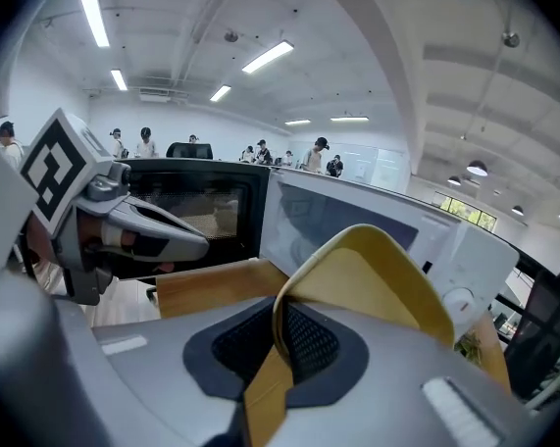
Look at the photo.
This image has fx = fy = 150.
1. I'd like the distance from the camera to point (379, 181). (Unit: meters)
Its depth is about 4.25 m.
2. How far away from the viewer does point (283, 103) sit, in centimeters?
Roughly 459 cm.
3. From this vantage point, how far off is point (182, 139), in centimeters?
It's 399 cm away.
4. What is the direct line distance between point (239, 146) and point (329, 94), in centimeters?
I get 354 cm.
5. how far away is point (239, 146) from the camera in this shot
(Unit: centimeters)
Around 505 cm.
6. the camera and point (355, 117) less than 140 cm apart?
Nope
